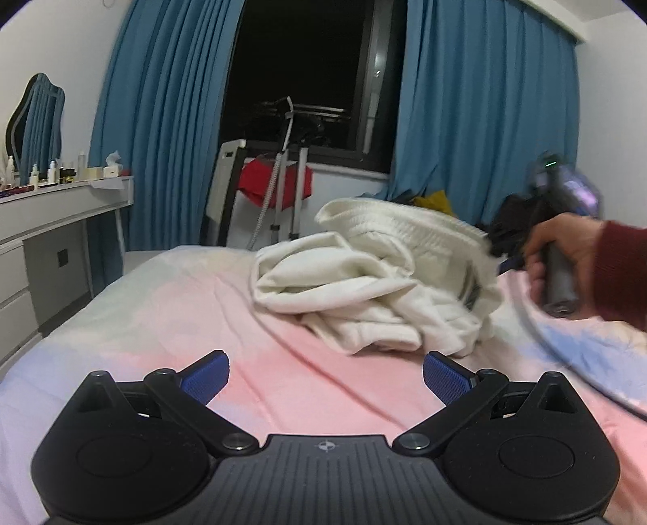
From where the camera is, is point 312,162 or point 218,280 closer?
point 218,280

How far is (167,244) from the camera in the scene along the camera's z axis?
1610 mm

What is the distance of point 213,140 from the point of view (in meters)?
1.456

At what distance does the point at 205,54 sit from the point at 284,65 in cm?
50.4

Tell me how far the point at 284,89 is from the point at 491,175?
139.5cm

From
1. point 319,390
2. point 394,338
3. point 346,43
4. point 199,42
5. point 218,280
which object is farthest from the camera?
point 346,43

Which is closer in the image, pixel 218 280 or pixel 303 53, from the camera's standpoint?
pixel 218 280

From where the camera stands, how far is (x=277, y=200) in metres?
1.547

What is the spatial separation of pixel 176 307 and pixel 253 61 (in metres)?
1.796

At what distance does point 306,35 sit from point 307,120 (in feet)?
2.991

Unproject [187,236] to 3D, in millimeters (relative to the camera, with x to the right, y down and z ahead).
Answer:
(-823, -271, 1604)

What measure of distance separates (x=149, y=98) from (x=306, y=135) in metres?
1.076

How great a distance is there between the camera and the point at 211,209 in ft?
4.405

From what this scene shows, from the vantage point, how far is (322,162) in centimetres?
167.4

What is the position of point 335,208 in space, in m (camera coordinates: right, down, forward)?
(0.007, -0.121, 0.481)

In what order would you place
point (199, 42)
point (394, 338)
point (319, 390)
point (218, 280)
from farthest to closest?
point (199, 42)
point (218, 280)
point (394, 338)
point (319, 390)

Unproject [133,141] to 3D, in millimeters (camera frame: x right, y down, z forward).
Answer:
(-1195, -862, 1407)

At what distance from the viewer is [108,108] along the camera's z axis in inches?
50.35

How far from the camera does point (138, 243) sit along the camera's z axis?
62.82 inches

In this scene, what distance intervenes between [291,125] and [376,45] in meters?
0.962

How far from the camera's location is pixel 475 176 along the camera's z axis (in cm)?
161.9

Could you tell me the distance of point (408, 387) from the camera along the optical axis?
1.046ft

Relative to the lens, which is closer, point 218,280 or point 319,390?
point 319,390
